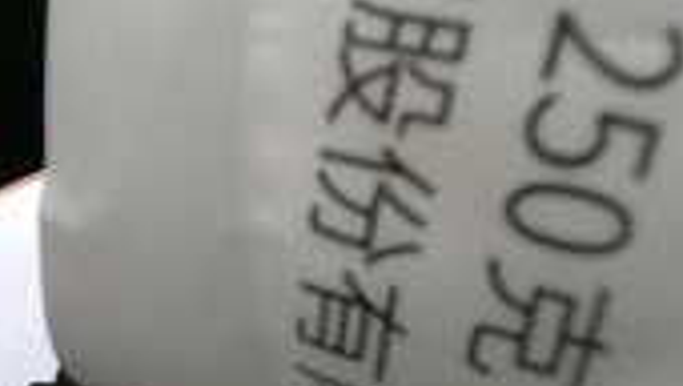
At what distance from the camera does the spot at pixel (138, 247) appear in cm?
=> The spot at pixel (138, 247) sits about 6.7 cm away.
Judging from the image, how far is the spot at pixel (327, 307) from the spot at pixel (122, 170) in cm?
=> Approximately 1.9 cm.
How far from the spot at pixel (174, 170) is the spot at pixel (178, 78) in cm?
=> They're about 0.7 cm apart.
What is the depth value of the spot at pixel (178, 78) in cm?
=> About 6.3 cm.
